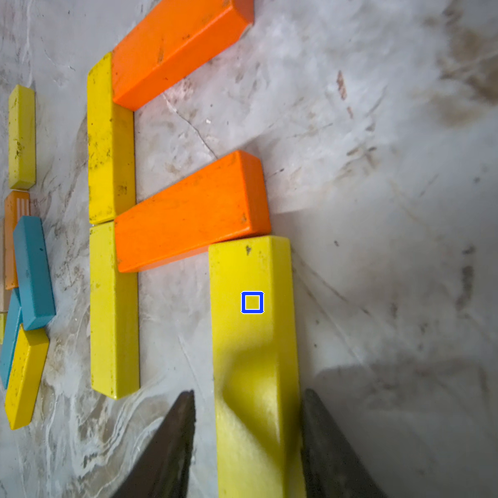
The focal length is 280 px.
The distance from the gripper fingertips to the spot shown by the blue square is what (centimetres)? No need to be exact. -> 3cm
